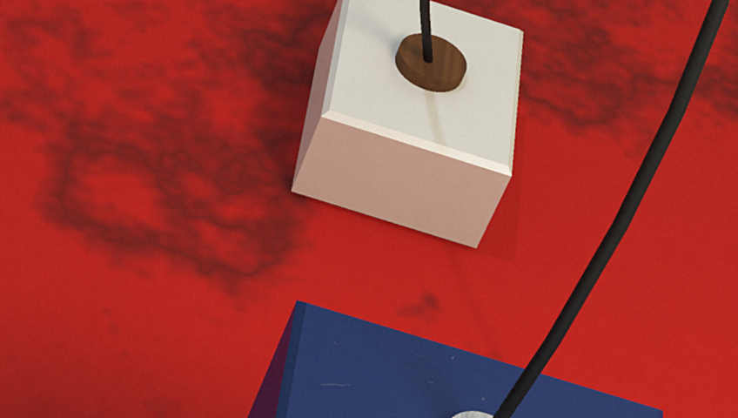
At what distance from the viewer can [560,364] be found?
2.379ft

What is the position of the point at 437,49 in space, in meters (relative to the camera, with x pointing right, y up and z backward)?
(0.023, 0.054, -0.752)

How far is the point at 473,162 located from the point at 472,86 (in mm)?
37

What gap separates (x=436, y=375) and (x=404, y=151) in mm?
225

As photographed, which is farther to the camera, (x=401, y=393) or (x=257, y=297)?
(x=257, y=297)

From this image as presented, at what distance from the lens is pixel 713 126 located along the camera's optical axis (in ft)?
2.769

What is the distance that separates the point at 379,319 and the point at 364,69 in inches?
3.37

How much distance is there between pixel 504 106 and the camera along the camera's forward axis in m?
0.749

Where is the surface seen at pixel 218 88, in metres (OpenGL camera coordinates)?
(-0.052, 0.042, -0.770)

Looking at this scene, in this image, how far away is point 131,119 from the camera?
74.5cm

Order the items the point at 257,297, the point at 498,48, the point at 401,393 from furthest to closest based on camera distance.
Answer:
the point at 498,48 > the point at 257,297 > the point at 401,393

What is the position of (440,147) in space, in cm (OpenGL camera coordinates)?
(2.3, 2.0, -72.4)

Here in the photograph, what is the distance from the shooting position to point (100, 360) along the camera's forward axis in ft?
2.180

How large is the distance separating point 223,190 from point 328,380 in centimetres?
24.5

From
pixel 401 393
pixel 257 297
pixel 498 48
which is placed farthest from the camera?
pixel 498 48

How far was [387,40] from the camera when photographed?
2.478ft

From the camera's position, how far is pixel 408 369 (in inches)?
19.92

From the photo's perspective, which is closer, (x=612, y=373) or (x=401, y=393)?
(x=401, y=393)

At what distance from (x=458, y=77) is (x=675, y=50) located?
0.515 feet

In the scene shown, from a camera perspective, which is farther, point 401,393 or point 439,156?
point 439,156

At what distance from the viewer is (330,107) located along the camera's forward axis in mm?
720

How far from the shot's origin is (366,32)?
755 mm
